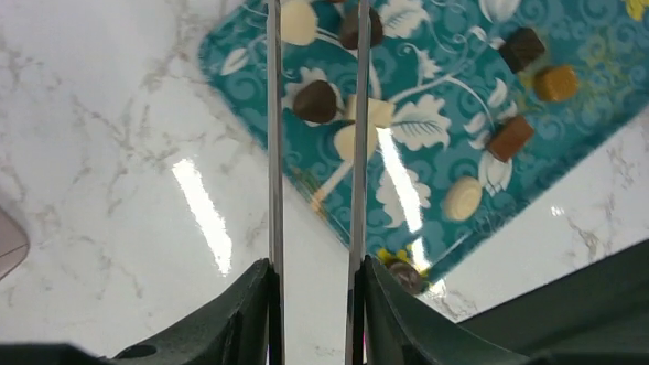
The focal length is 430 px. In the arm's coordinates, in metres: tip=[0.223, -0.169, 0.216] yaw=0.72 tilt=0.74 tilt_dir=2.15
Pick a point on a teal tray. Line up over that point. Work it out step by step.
Teal tray: at (450, 4)
Going straight down, the gripper lands at: (286, 200)
Error right in the picture ≈ 0.128 m
Error up in the picture ≈ 0.152 m
Picture right, in the arm's axes = (cos(yaw), sin(yaw)) = (cos(0.72), sin(0.72)) = (0.752, 0.659)
Picture up, in the arm's axes = (-sin(yaw), cos(yaw)) = (-0.659, 0.752)
Move = error right × picture right + error up × picture up = 0.128 × (0.752, 0.659) + 0.152 × (-0.659, 0.752) = (-0.004, 0.199) m
Goal = tip + move = (0.223, -0.169) + (-0.004, 0.199) = (0.219, 0.030) m
Distance to move = √((-0.004)² + 0.199²) = 0.199 m
Lined up to begin with (within 0.02 m)? 0.199 ≥ 0.02, so no
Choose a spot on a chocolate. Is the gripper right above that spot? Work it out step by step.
Chocolate: at (504, 146)
Going straight down, the gripper lands at: (286, 200)
Error right in the picture ≈ 0.174 m
Error up in the picture ≈ 0.043 m
Picture right, in the arm's axes = (cos(yaw), sin(yaw)) = (cos(0.72), sin(0.72)) = (0.752, 0.659)
Picture up, in the arm's axes = (-sin(yaw), cos(yaw)) = (-0.659, 0.752)
Move = error right × picture right + error up × picture up = 0.174 × (0.752, 0.659) + 0.043 × (-0.659, 0.752) = (0.103, 0.147) m
Goal = tip + move = (0.223, -0.169) + (0.103, 0.147) = (0.326, -0.022) m
Distance to move = √(0.103² + 0.147²) = 0.179 m
Lined up (within 0.02 m)? 0.179 ≥ 0.02, so no
